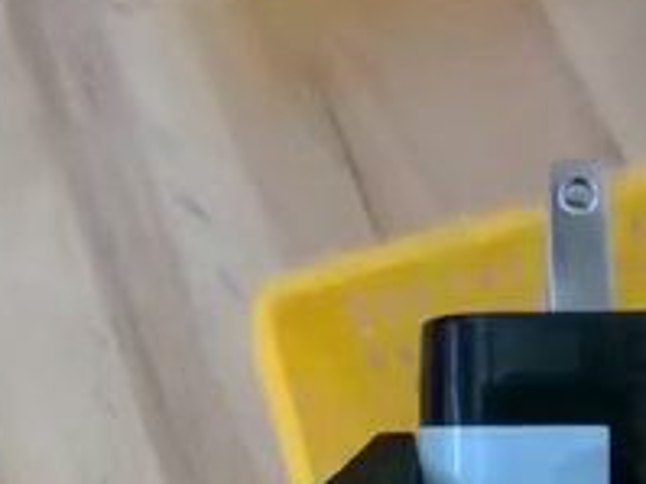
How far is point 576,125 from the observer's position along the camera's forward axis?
0.282m

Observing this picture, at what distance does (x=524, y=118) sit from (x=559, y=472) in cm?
20.3

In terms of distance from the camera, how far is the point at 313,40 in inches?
11.83

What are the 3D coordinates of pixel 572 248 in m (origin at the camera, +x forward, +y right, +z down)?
(0.110, 0.027, 0.001)

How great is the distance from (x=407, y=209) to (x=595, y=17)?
7.8cm

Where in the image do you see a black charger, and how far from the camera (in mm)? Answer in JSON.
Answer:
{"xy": [589, 394], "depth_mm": 94}

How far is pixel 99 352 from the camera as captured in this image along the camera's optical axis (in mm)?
278

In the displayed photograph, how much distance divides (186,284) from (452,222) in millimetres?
71

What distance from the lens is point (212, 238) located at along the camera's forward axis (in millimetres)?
285

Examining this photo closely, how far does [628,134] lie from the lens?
0.915 ft

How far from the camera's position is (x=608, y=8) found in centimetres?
29.2

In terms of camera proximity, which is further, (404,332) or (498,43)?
(498,43)

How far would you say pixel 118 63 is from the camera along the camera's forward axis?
305 millimetres

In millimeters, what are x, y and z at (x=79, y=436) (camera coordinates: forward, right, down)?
(271, -59, 49)

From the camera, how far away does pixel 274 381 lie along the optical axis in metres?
0.209

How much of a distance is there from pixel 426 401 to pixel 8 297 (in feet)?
0.681

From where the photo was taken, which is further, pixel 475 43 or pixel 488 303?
pixel 475 43

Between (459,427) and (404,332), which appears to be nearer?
(459,427)
